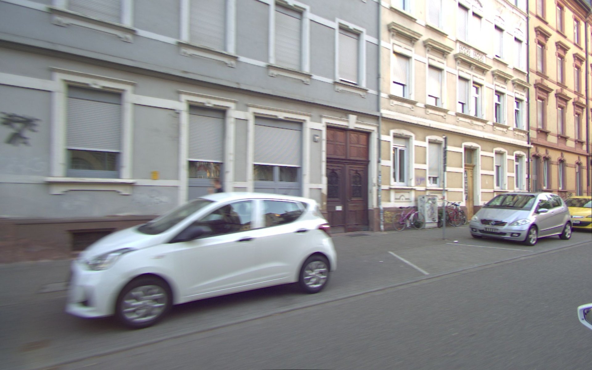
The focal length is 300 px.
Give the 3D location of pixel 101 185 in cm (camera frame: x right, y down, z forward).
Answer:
(-459, -3, 708)

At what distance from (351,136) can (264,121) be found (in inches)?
144

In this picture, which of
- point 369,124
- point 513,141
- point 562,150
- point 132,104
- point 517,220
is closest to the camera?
point 132,104

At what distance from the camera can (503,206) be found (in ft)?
32.3

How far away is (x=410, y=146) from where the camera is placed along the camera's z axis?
42.9ft

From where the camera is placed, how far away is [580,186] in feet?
80.0

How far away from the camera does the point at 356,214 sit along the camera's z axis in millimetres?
11767

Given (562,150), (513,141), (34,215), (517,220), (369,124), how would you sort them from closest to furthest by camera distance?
(34,215) < (517,220) < (369,124) < (513,141) < (562,150)

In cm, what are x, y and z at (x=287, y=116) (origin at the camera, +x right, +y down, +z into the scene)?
(-35, -219, 980)

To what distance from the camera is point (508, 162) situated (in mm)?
17976

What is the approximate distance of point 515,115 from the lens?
754 inches

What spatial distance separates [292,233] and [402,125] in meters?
9.98

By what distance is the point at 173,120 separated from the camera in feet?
26.0

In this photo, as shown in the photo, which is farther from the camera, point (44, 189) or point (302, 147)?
point (302, 147)

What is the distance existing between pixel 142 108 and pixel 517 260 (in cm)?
956

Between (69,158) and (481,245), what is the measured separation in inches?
437

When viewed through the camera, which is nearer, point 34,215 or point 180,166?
point 34,215

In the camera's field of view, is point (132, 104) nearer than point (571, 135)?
Yes

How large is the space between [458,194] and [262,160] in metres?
10.7

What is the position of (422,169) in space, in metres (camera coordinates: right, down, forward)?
(5.55, -0.75, 13.54)

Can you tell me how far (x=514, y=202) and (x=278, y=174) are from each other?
8610 mm

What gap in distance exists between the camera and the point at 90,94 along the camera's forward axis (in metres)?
7.18

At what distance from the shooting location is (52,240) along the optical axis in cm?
652
